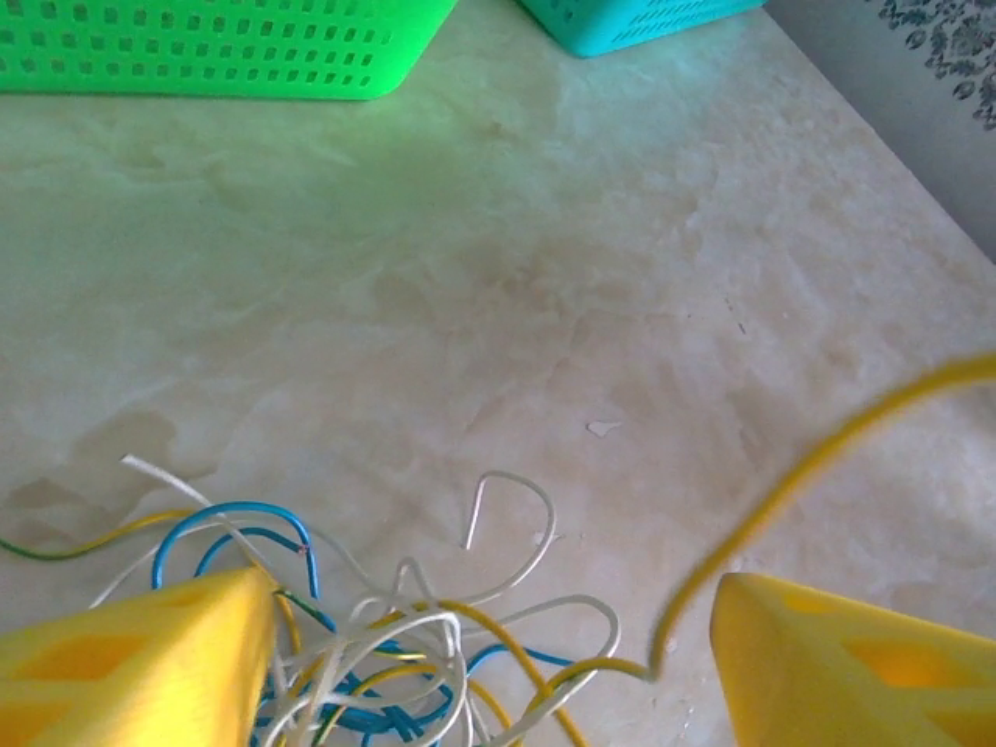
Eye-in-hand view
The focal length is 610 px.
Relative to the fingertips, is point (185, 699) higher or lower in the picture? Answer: In the picture, point (185, 699) appears lower than the fingertips.
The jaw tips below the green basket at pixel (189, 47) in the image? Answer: Yes.
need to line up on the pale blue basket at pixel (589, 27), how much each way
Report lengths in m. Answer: 0.052 meters right and 0.099 meters up in the tool frame.
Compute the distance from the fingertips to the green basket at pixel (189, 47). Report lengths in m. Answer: It's 0.197 meters.
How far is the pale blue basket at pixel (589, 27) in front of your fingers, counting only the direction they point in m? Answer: Close to 0.310 meters.
